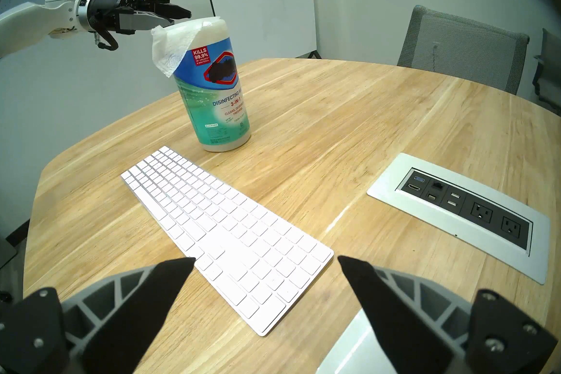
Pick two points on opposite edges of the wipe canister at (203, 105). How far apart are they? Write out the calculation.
Actual span ≈ 21.3 cm
Edge pixels: (185, 22), (214, 151)
Span in pixels = √((214 − 185)² + (151 − 22)²) = 132 px
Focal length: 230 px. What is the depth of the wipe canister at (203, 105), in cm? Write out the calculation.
Distance = focal length × actual span ÷ span in pixels = 230 × 21.3 ÷ 132 = 37.1 cm
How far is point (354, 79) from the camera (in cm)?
62.8
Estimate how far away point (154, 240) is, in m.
0.318
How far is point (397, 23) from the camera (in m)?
1.860
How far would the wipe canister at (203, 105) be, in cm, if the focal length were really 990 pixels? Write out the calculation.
Distance = focal length × actual span ÷ span in pixels = 990 × 21.3 ÷ 132 = 159.8 cm
